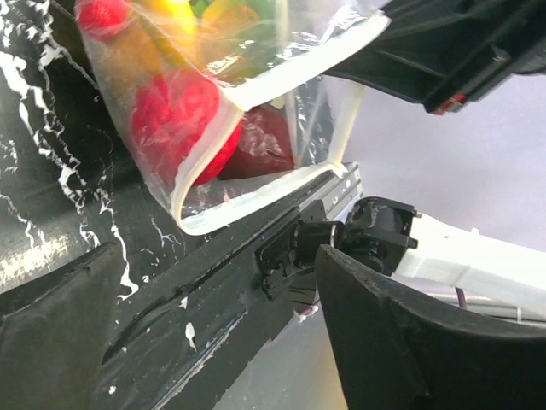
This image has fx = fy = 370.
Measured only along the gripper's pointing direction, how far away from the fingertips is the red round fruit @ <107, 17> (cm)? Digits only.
14.5

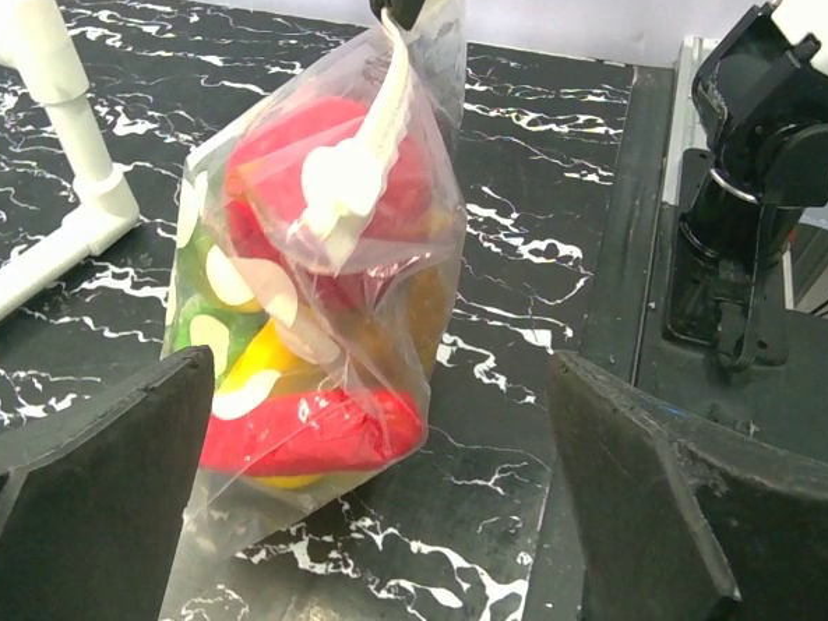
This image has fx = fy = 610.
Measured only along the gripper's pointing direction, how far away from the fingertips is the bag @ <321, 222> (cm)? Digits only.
4.2

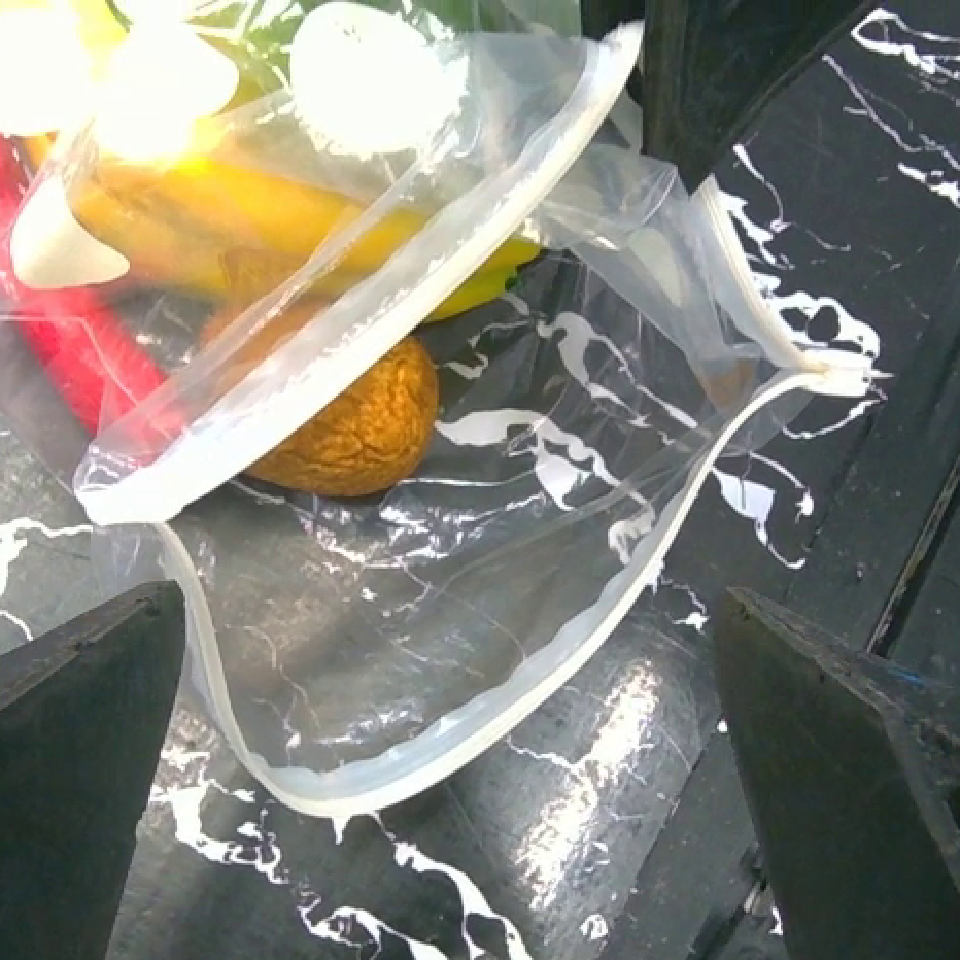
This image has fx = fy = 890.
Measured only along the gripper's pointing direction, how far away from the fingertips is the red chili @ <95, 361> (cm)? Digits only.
10.0

